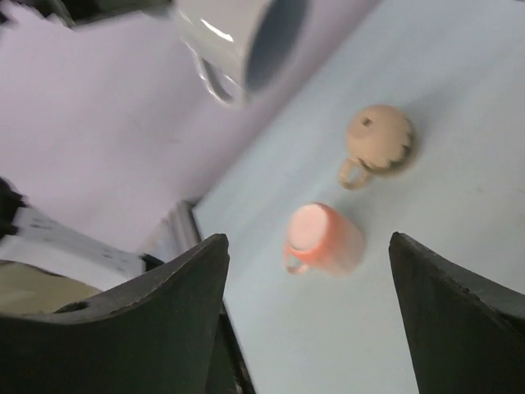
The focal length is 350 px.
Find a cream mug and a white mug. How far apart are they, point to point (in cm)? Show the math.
Cream mug: at (381, 130), depth ≈ 48.3 cm
White mug: at (241, 33), depth ≈ 20.7 cm
Offset in the image plane ≈ 13.7 cm
Depth offset = 48.3 − 20.7 = 27.6 cm
Straight-line distance = √(offset in the image plane² + depth offset²) = √(13.7² + 27.6²) = 30.8 cm
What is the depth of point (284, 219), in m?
0.65
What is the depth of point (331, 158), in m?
0.65
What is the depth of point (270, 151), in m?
0.77
